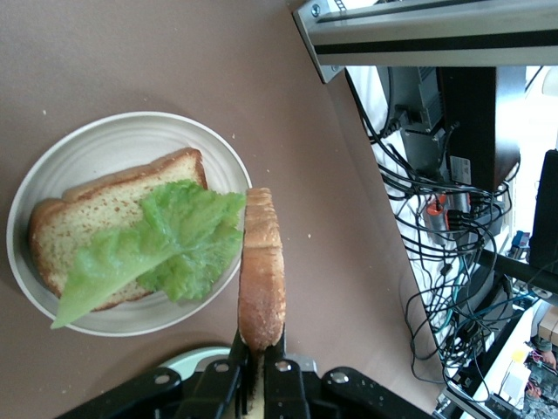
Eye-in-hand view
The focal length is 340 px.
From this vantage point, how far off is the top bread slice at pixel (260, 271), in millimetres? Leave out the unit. 142
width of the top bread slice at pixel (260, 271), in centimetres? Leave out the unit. 1.8
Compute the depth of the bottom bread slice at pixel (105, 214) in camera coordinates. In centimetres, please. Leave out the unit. 25.4
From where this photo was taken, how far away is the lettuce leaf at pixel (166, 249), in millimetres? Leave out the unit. 266
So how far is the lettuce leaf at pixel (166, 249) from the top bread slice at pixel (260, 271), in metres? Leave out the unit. 0.148
